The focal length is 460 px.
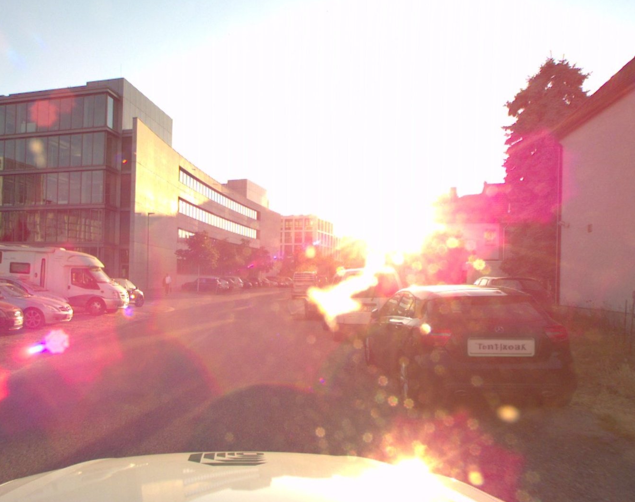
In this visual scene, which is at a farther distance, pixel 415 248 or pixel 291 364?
pixel 415 248

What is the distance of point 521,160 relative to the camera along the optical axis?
21272 mm

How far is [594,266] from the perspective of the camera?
14745mm

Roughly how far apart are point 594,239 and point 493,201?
26095 millimetres

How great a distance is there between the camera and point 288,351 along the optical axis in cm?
996

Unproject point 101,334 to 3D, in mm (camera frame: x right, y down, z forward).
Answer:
(-6120, 2317, 11996)

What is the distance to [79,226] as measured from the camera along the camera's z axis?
3862 cm

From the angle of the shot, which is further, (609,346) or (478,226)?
(478,226)

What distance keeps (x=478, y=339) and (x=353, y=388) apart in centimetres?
186

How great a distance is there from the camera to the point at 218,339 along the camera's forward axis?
38.4ft

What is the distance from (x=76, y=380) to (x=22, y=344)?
4450mm

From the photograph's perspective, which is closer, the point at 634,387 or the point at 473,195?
the point at 634,387

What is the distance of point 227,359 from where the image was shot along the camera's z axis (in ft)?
28.7

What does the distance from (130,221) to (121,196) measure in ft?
14.4

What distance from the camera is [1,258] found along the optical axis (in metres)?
16.3

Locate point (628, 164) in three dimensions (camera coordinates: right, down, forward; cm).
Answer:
(725, -201, 1329)

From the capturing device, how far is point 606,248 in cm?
1415

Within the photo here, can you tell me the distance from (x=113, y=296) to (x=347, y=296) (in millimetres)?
10661

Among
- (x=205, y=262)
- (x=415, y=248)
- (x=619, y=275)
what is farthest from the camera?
(x=205, y=262)

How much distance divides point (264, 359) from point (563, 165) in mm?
12668

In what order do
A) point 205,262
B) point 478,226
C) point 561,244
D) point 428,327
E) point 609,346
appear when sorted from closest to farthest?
point 428,327 < point 609,346 < point 561,244 < point 478,226 < point 205,262

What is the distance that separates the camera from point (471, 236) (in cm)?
3766

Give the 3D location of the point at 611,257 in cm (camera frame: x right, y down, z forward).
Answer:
(728, 23, 1384)
